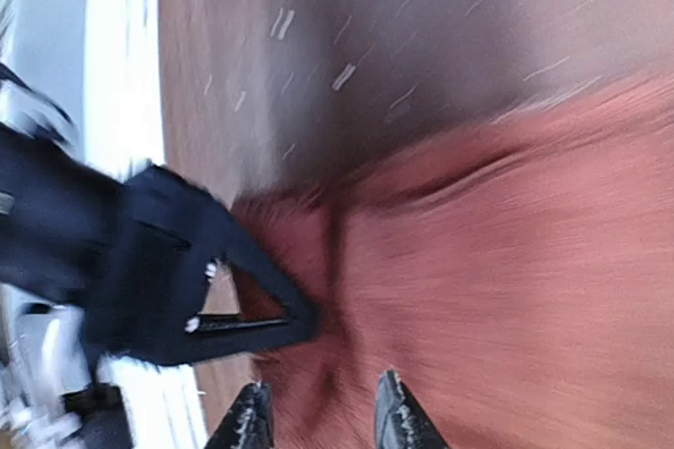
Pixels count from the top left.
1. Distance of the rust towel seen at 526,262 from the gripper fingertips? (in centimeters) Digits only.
10.1
